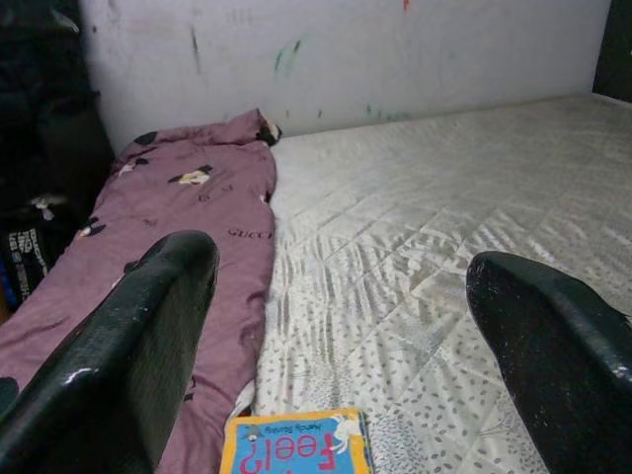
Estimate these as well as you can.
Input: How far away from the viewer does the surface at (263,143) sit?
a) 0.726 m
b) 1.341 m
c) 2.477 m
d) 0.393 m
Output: b
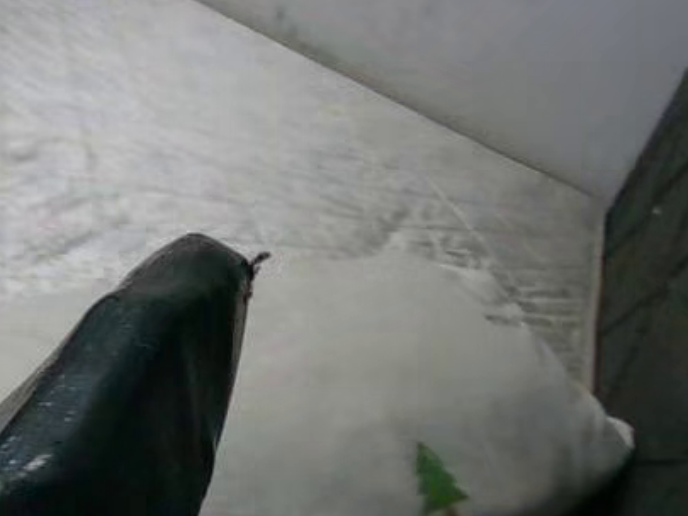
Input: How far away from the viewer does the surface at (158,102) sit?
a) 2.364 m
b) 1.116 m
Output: b
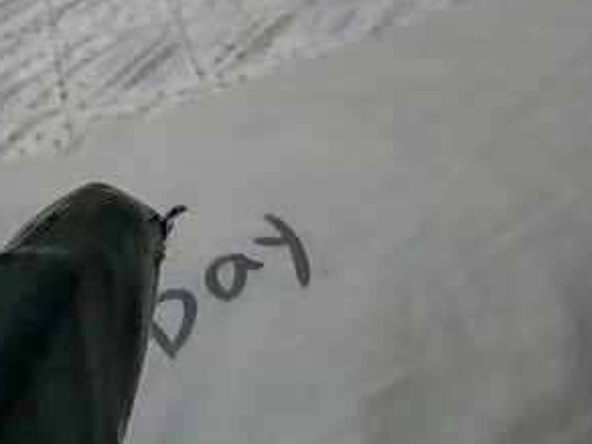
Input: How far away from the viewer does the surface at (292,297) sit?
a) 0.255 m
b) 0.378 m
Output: a
